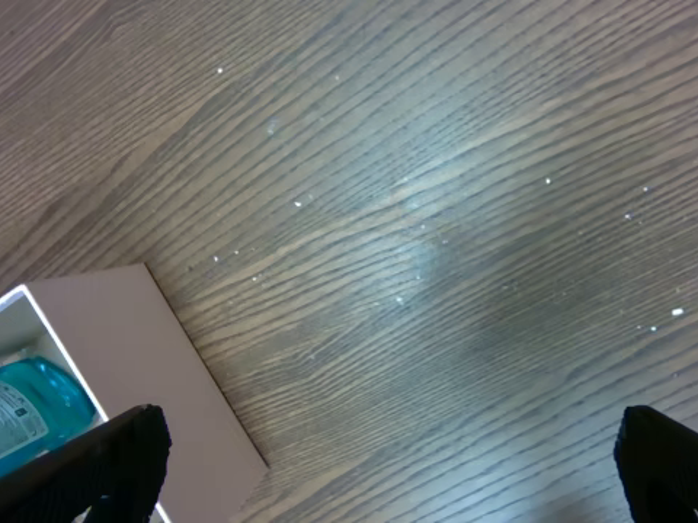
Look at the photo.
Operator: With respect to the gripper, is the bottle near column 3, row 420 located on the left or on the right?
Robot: Left, I think.
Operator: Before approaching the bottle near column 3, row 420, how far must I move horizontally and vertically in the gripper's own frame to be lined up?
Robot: Move 10.4 inches to the left and 6.4 inches down.
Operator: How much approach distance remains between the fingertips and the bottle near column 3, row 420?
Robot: 6.8 inches in the pointing direction.
